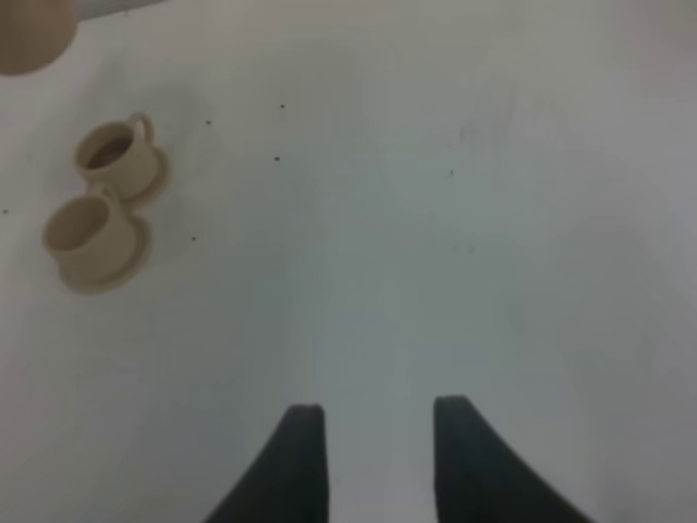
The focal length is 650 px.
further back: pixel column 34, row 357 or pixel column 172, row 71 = pixel column 172, row 71
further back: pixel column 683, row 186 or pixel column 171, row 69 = pixel column 171, row 69
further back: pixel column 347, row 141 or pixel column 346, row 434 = pixel column 347, row 141
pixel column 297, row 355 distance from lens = 42.5 cm
